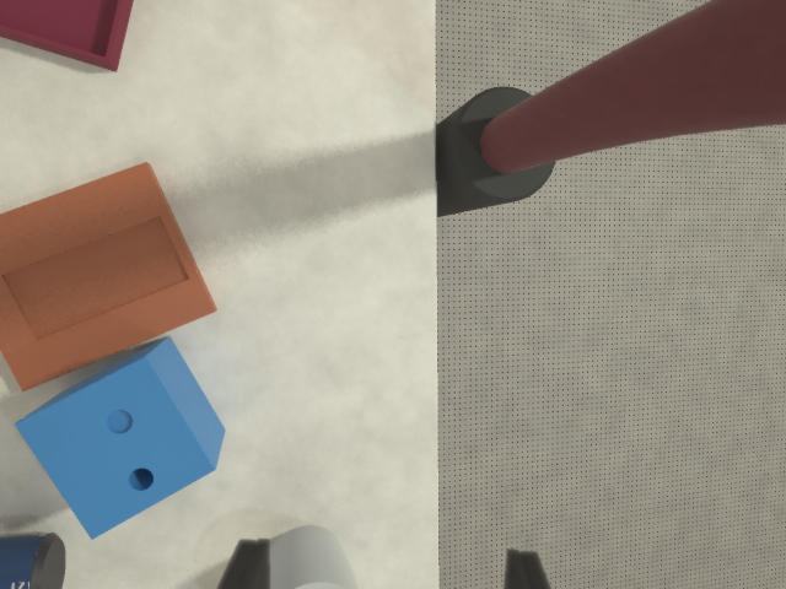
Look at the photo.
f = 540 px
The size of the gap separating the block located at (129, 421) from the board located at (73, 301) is 4 millimeters.
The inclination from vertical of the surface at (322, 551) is 3 deg.
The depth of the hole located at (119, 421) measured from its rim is 4 millimeters.
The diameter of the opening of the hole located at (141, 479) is 14 millimeters.
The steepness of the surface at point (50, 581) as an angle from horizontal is 90 deg.
